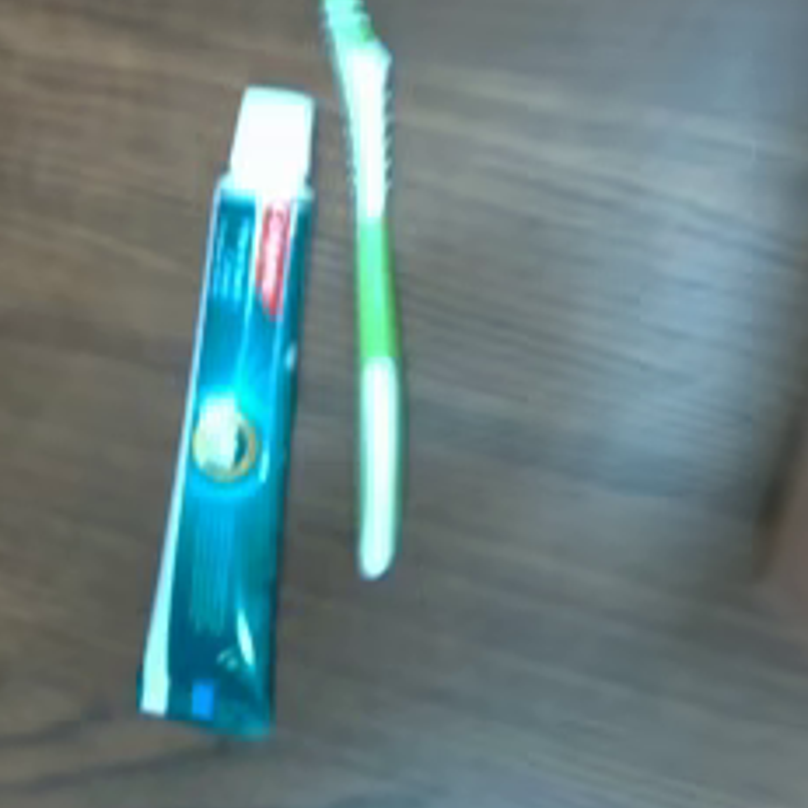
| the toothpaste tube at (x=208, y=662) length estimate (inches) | 5.8 |
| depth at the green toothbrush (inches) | 10.0 |
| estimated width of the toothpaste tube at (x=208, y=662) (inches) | 0.9 |
